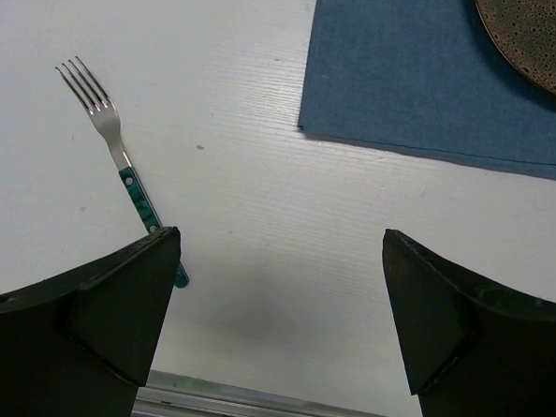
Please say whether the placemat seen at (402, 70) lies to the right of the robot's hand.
yep
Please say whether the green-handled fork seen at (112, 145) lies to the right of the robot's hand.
nope
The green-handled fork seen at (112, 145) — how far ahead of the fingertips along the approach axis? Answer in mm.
159 mm
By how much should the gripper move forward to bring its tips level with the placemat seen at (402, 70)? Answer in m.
0.199 m
